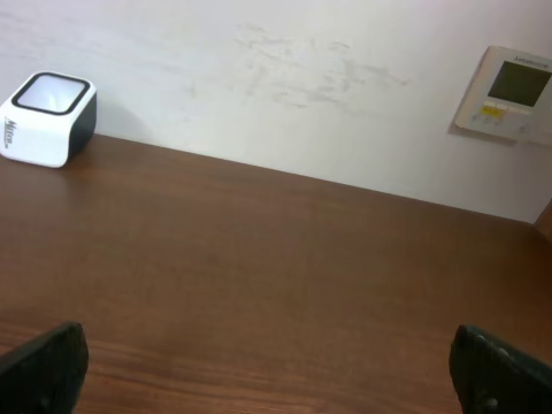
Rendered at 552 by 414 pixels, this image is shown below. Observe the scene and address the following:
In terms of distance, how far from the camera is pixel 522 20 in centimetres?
54.5

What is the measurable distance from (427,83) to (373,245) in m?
0.277

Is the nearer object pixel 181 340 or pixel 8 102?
pixel 181 340

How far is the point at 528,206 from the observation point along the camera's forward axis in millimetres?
698

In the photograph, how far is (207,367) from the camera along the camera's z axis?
281 mm

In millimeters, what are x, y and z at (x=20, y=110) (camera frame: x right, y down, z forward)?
(-317, -119, 450)

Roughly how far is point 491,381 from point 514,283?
513 mm

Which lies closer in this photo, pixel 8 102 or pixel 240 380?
pixel 240 380

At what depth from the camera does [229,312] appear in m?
0.336

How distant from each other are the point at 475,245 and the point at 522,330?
178 millimetres

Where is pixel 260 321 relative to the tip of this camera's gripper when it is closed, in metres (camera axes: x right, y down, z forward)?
(-0.012, 0.068, 0.241)

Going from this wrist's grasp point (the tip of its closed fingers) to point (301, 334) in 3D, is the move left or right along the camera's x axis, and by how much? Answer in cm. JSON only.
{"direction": "right", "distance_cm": 2.5}

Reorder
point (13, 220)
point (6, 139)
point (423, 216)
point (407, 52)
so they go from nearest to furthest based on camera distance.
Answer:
point (13, 220) → point (6, 139) → point (407, 52) → point (423, 216)

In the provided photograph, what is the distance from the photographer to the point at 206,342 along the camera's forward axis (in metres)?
0.301

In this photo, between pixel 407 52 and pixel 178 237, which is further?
pixel 407 52

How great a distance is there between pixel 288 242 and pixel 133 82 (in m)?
0.347

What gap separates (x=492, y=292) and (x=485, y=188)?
26.9 centimetres

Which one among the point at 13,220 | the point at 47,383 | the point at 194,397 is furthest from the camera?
the point at 13,220

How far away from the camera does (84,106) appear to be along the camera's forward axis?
48.6 centimetres

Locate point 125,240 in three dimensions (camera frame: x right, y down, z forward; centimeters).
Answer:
(-15.7, 3.5, 38.6)

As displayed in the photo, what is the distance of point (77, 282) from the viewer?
32.2cm

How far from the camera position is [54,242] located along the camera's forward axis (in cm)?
35.8

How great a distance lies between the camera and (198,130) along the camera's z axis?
605 mm

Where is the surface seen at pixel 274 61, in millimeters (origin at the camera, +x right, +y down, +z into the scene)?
(-3, -218, 558)

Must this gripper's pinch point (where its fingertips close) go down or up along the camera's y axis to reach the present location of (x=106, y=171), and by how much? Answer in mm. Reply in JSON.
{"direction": "up", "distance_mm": 82}

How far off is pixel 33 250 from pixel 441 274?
46.1cm

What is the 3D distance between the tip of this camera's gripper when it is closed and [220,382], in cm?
20.4
